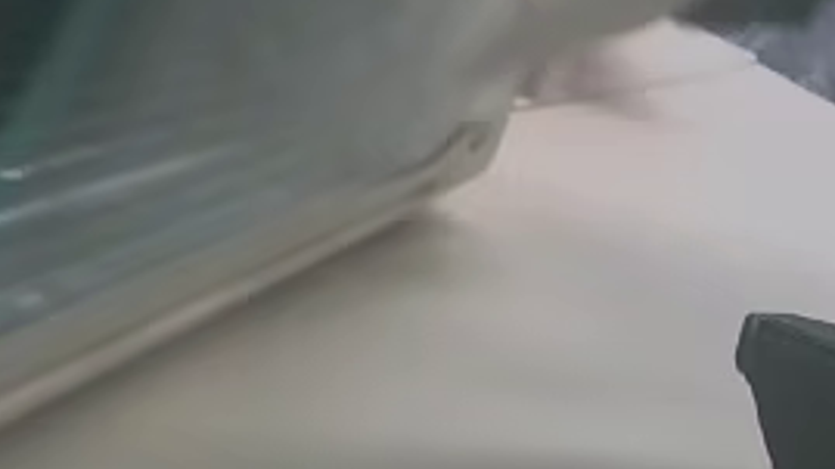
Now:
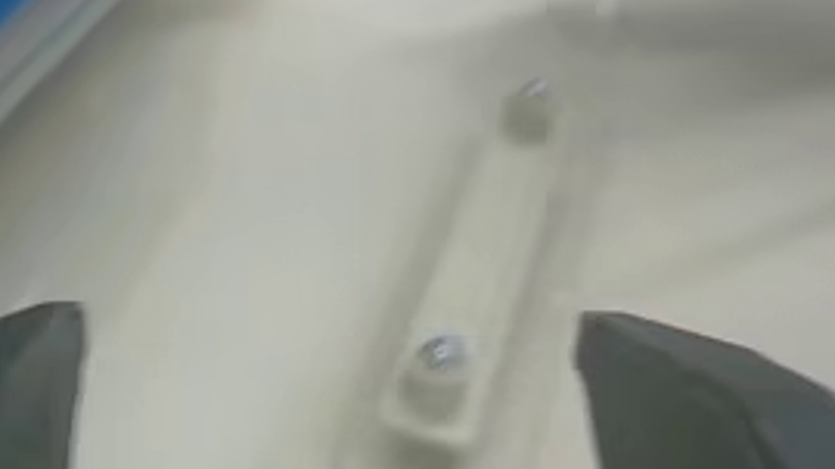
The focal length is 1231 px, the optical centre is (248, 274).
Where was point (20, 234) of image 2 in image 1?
[203, 415]
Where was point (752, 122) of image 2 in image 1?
out of view
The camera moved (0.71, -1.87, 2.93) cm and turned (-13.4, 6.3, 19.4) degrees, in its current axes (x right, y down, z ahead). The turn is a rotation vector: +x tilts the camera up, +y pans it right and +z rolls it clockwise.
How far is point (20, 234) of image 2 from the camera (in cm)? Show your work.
Same point in image 1: (203, 415)
Lens distortion: small
With the camera's turn undone = (203, 415) rotated by (13.4, -6.3, -19.4) degrees = (70, 161)
Parallax in y = 161 − 234 = -73 px
Pixels from centre = 161 − 274 = -113 px
Depth = (focal length × move down − pixels from centre × move ahead) ÷ parallax = (1231 × (-1.87) − (-113) × 2.93) ÷ (-73) = (-2301.97 − (-331.09)) ÷ (-73) = -1970.88 ÷ (-73) = 27.0 cm
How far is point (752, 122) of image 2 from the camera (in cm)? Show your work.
Same point in image 1: out of view, so can't triangulate
Depth ≈ 32.1 cm
